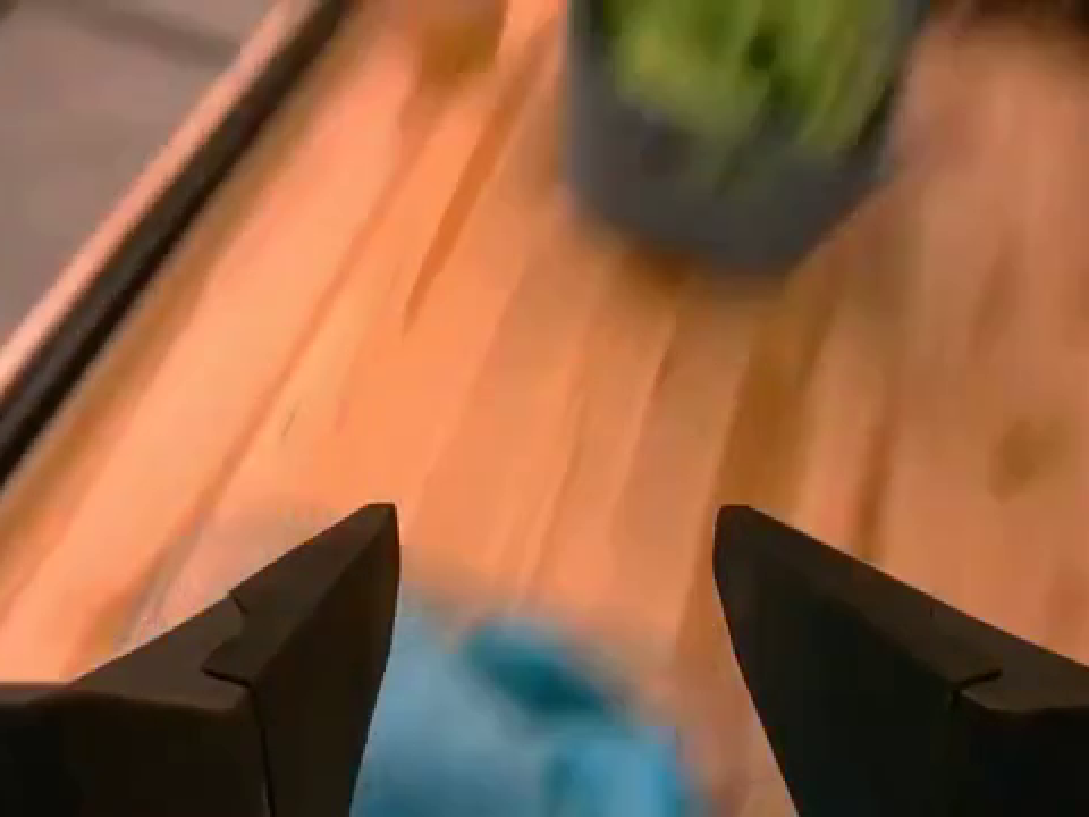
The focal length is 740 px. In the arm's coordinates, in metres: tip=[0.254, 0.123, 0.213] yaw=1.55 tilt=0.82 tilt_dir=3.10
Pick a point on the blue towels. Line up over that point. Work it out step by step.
Blue towels: at (518, 725)
Where the gripper would land: (510, 706)
Error right in the image ≈ -0.001 m
Error up in the image ≈ -0.015 m
Image right, in the arm's axes = (cos(yaw), sin(yaw)) = (cos(1.55), sin(1.55)) = (0.021, 1.000)
Image up, in the arm's axes = (-sin(yaw), cos(yaw)) = (-1.000, 0.021)
Move = error right × image right + error up × image up = -0.001 × (0.021, 1.000) + (-0.015) × (-1.000, 0.021) = (0.015, -0.001) m
Goal = tip + move = (0.254, 0.123) + (0.015, -0.001) = (0.269, 0.122) m
Distance to move = √(0.015² + (-0.001)²) = 0.015 m
Lined up to begin with (within 0.02 m)? 0.015 < 0.02, so yes
